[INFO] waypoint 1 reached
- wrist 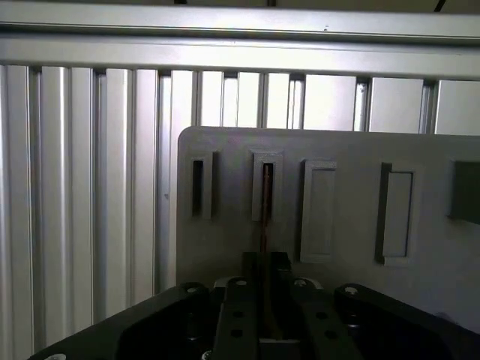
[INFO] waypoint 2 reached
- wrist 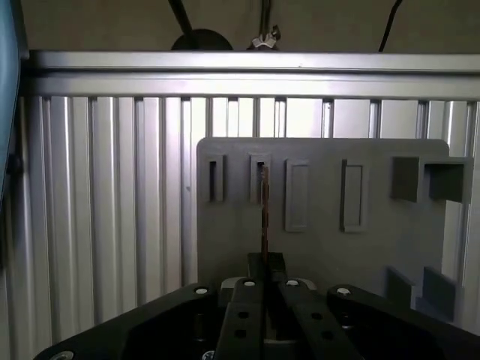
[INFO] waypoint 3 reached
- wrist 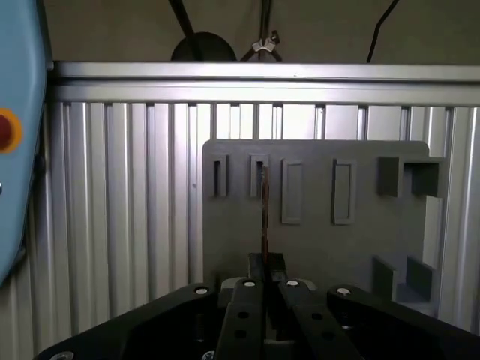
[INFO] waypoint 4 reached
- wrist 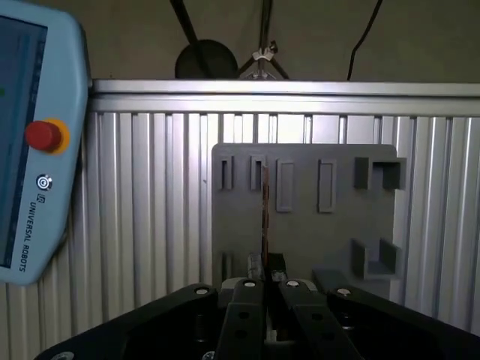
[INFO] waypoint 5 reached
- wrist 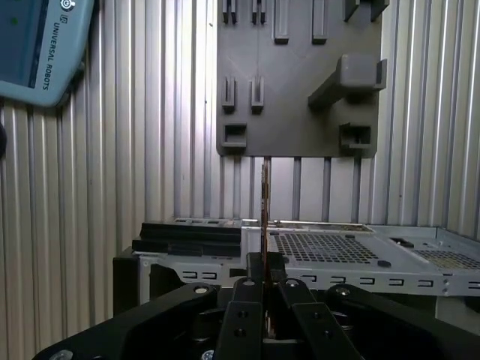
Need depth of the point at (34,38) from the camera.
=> Approximately 352 millimeters
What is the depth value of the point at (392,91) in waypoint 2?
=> Approximately 243 millimeters
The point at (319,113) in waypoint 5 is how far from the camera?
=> Approximately 377 millimeters
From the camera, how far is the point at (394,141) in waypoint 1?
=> Approximately 168 millimeters
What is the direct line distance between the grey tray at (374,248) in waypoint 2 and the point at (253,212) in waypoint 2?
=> Approximately 106 millimeters
